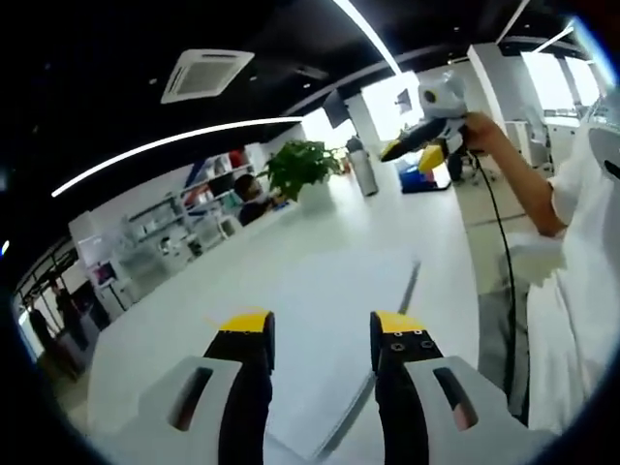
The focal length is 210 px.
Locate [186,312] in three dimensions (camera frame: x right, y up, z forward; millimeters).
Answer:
(-352, -225, 423)

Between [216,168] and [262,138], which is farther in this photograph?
[262,138]

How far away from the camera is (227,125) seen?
4081 mm

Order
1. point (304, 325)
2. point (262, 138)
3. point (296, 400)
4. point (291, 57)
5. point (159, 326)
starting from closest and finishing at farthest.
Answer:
point (296, 400) → point (304, 325) → point (159, 326) → point (291, 57) → point (262, 138)

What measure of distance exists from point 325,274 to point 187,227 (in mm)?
5136

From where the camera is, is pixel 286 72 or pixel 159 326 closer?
pixel 159 326

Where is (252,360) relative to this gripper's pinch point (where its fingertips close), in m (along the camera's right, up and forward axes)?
(-0.024, -0.001, -0.060)

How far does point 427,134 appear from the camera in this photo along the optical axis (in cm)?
28.5

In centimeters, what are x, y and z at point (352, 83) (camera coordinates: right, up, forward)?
(86.7, 384.9, 447.1)

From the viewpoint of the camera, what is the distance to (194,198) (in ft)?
15.073

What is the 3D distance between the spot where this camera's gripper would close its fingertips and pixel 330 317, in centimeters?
15.4

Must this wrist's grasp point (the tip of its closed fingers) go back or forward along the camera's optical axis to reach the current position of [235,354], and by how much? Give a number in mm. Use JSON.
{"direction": "back", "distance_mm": 60}

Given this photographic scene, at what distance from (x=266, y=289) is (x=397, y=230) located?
0.307 metres

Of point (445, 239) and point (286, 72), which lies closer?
point (445, 239)

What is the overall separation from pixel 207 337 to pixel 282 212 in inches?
40.30

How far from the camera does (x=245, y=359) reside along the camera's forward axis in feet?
0.208

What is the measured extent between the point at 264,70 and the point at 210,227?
112.05 inches

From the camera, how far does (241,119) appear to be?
14.394 feet

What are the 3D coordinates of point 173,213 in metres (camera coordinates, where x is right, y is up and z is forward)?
(-3.584, 0.339, 4.104)

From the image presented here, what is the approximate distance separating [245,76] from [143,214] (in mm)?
3756

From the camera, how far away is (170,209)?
403.8 cm

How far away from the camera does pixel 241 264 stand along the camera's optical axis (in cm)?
62.0

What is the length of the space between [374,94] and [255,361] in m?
5.744

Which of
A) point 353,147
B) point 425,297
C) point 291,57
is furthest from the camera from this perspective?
point 291,57

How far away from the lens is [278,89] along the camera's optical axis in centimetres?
376.0

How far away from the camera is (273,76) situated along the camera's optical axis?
3077mm

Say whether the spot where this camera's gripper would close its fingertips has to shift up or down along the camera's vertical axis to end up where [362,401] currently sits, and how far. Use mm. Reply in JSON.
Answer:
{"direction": "down", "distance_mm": 105}
